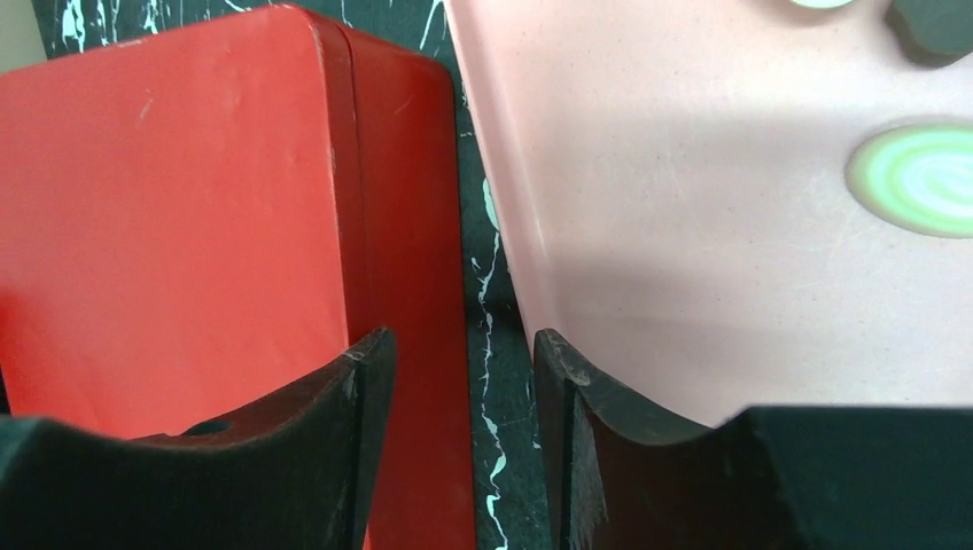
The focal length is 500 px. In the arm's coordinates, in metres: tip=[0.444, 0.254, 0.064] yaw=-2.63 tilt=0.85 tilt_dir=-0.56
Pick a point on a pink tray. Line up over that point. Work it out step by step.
Pink tray: pixel (677, 115)
Where the gripper would land: (520, 311)
Gap right in the image ≈ 0.052 m
Gap up in the image ≈ 0.067 m
Image right, in the arm's axes = (cos(yaw), sin(yaw)) = (cos(-2.63), sin(-2.63)) = (-0.872, -0.490)
Image up, in the arm's axes = (-sin(yaw), cos(yaw)) = (0.490, -0.872)
Move = gap right × image right + gap up × image up = 0.052 × (-0.872, -0.490) + 0.067 × (0.490, -0.872) = (-0.013, -0.084) m
New position = tip + move = (0.444, 0.254) + (-0.013, -0.084) = (0.431, 0.170) m
Distance to move = √((-0.013)² + (-0.084)²) = 0.085 m
Lined up already (within 0.02 m)? 0.085 ≥ 0.02, so no
